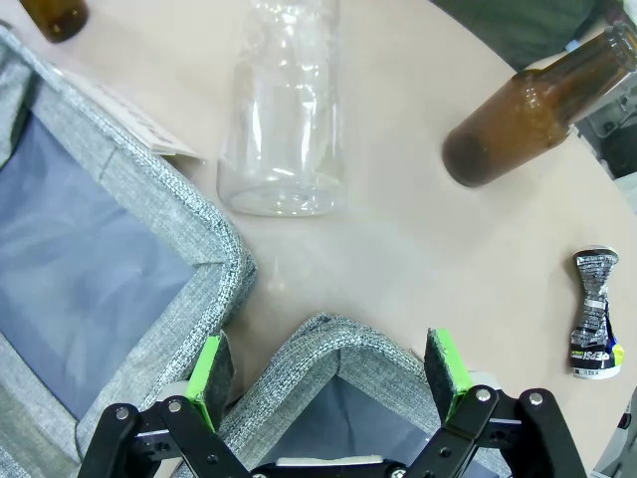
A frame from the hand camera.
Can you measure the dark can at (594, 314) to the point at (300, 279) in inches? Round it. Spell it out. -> eleven inches
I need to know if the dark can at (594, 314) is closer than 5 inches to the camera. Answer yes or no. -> no
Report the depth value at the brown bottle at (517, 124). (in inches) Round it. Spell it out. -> eight inches
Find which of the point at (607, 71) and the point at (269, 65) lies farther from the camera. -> the point at (269, 65)
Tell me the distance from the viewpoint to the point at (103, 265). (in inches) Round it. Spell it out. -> nine inches
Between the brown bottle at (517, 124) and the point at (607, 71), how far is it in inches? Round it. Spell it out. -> three inches
